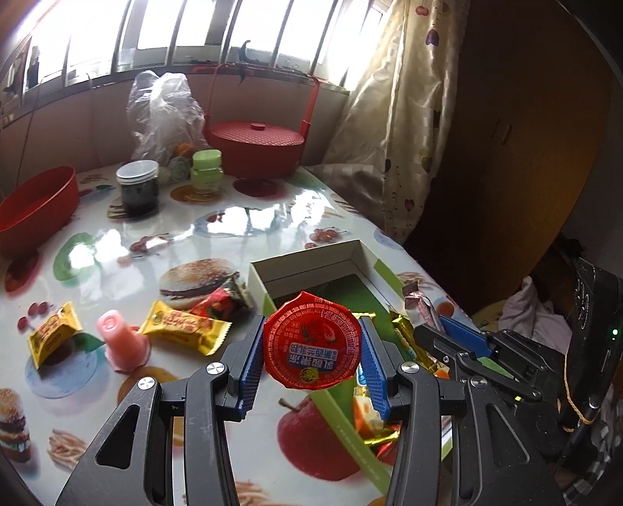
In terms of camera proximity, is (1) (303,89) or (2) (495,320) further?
(2) (495,320)

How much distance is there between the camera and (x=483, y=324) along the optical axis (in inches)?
29.78

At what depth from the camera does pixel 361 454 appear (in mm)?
130

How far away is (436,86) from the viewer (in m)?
0.496

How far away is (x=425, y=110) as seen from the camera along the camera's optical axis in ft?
1.801

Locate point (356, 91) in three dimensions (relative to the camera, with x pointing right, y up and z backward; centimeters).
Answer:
(15.7, 57.2, -64.9)

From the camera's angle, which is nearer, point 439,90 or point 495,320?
point 439,90

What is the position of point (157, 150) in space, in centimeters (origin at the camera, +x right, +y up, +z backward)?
(-26.5, 19.3, -32.1)

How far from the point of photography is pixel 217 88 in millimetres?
433

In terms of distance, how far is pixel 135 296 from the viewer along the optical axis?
19.6cm

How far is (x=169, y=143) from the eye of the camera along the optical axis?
1.103 feet

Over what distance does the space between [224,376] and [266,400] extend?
0.387ft

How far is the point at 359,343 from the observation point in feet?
0.347

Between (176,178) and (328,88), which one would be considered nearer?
(176,178)

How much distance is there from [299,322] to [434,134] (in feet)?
2.440

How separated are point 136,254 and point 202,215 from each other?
4.59 inches

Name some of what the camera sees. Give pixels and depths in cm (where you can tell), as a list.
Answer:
- curtain (405,136): 61.1 cm
- red lidded basket (253,148): 39.5 cm
- red packet (218,301): 20.3 cm
- dark jar (138,187): 27.0 cm
- red bowl (35,206)
- red foil lid (311,346): 10.5 cm

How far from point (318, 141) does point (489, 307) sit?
3.057ft
